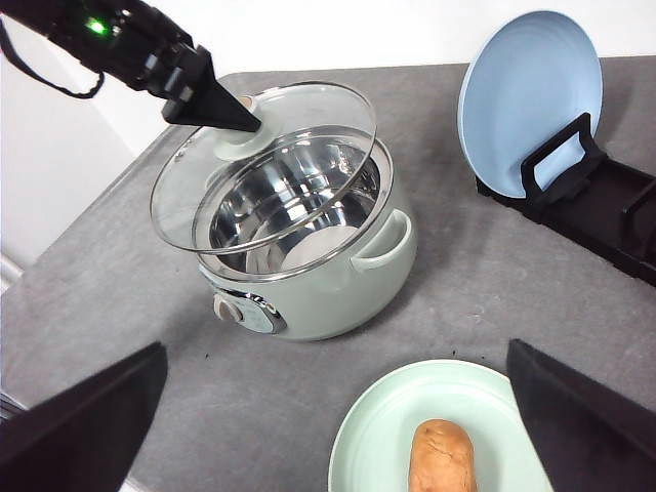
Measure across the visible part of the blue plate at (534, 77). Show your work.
Actual size ≈ 19.2 cm
Opposite edges: (466, 156), (590, 41)
Size in the image = √((590 − 466)² + (156 − 41)²) = 169 px
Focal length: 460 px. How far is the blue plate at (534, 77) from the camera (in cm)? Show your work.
Distance = focal length × actual size / size in the image = 460 × 19.2 / 169 = 52.3 cm
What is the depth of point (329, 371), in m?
0.51
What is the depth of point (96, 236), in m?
0.83
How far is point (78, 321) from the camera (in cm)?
69.5
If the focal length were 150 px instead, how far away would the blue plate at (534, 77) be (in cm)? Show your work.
Distance = focal length × actual size / size in the image = 150 × 19.2 / 169 = 17.0 cm
